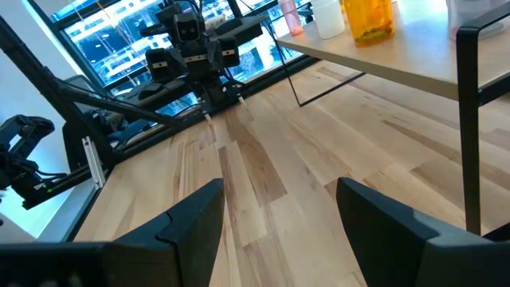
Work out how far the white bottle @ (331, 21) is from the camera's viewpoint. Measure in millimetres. 326 mm
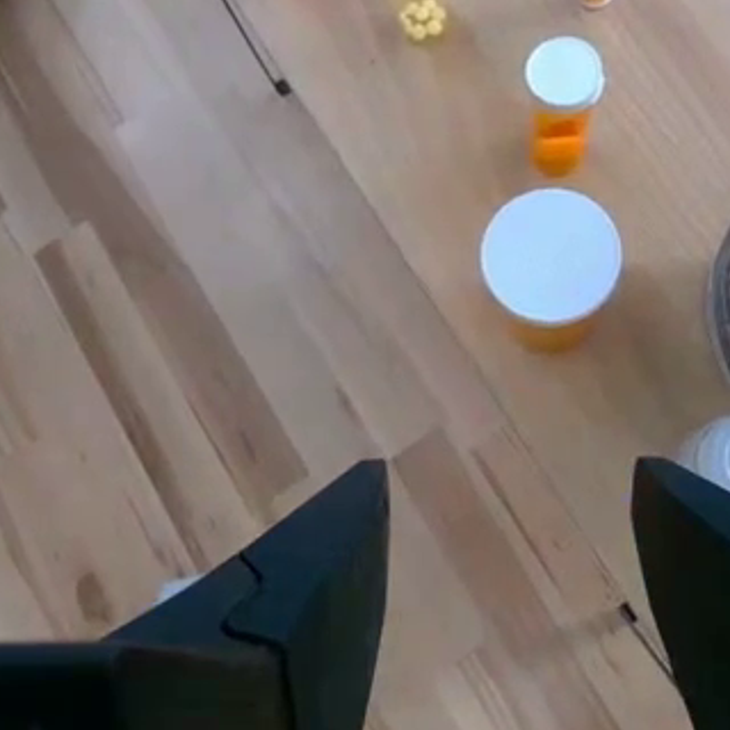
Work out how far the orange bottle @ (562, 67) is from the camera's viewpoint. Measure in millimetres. 253 mm
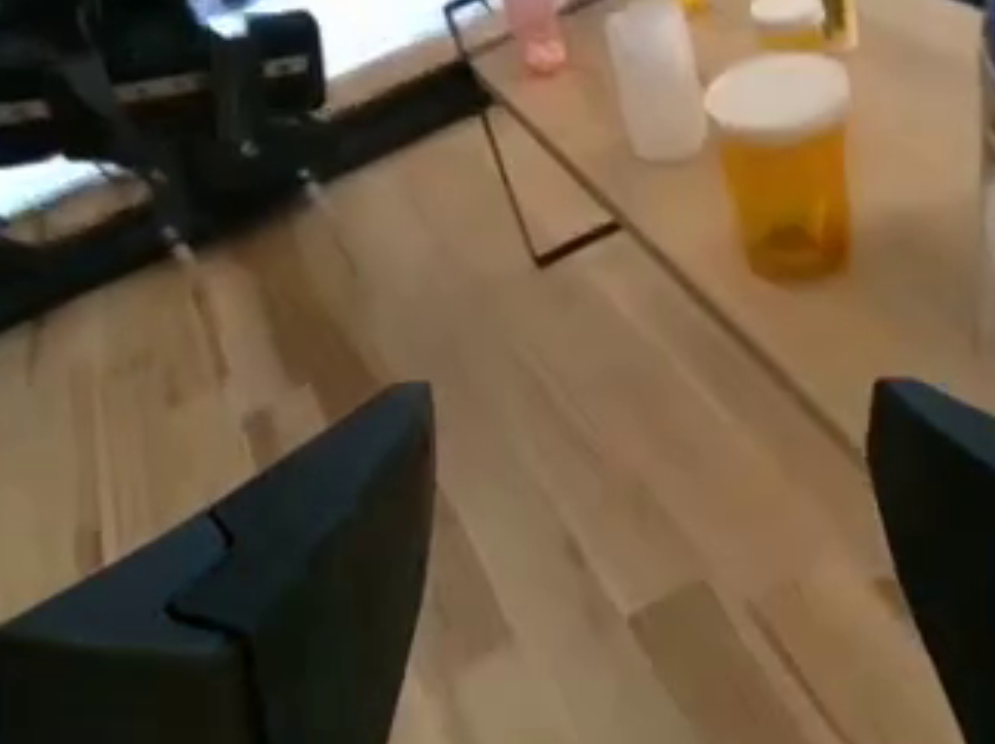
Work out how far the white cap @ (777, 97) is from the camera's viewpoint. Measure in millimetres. 312 mm
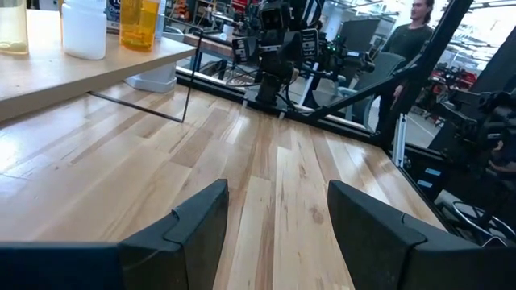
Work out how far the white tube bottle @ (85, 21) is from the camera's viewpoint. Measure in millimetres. 221 mm
